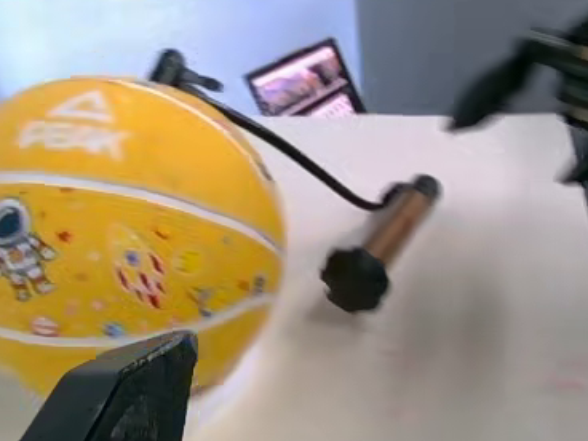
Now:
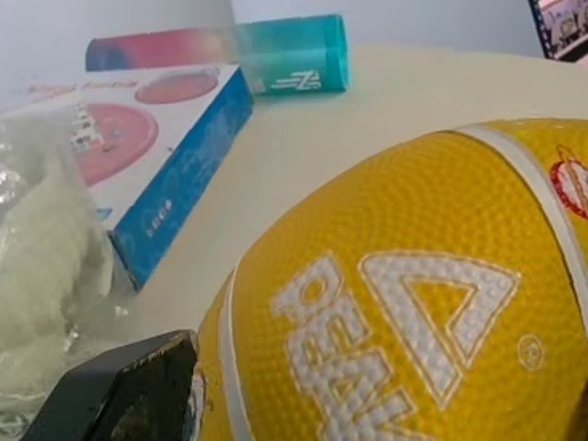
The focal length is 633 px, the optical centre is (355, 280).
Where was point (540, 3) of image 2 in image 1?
[256, 83]
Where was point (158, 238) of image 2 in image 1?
out of view
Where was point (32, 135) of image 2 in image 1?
out of view
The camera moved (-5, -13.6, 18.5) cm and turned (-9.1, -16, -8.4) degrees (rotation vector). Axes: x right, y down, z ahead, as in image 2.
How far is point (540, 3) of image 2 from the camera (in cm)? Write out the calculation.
Same point in image 1: (256, 83)
Lens distortion: small
Corrected for the turn = (256, 83) rotated by (9.1, 16, 8.4) degrees = (473, -35)
Parallax in x = 473 - 540 = -67 px
Pixels from centre = 473 - 355 = 118 px
Depth = (focal length · move right - pixels from centre · move ahead) / parallax = (633 · (-5) - 118 · 18.5) / (-67) = (-3165 - 2183) / (-67) = -5348 / (-67) = 79.8 cm
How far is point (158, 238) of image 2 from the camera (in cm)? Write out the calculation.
Same point in image 1: out of view, so can't triangulate
Depth ≈ 36.8 cm
